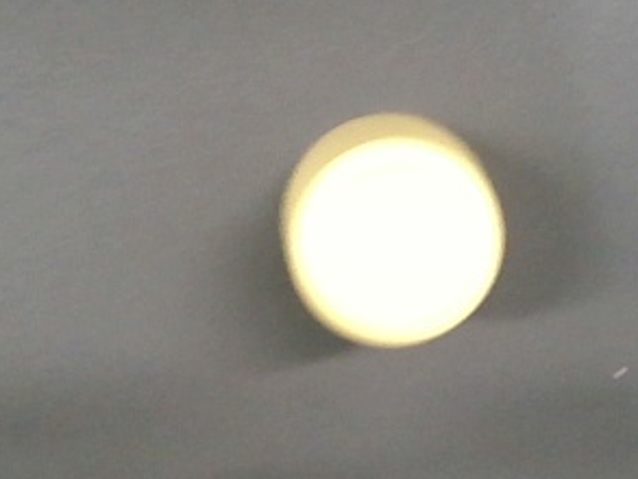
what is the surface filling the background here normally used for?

it looks like a plain flat surface, maybe a tabletop, which is normally used for resting things on.

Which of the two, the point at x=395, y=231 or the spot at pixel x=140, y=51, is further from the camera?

The spot at pixel x=140, y=51.

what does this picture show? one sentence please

a blurry view of a round, pale yellow object with a glaringly bright top, sitting on a grey surface with soft shadows around it.

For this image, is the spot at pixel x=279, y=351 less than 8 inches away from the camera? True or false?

False.

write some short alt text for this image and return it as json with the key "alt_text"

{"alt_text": "a bright, overexposed pale yellow round object on a plain grey surface"}

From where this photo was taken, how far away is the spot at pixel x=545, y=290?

Roughly 12.3 inches.

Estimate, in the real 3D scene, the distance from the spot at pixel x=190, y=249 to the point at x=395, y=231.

Roughly 4.3 inches.

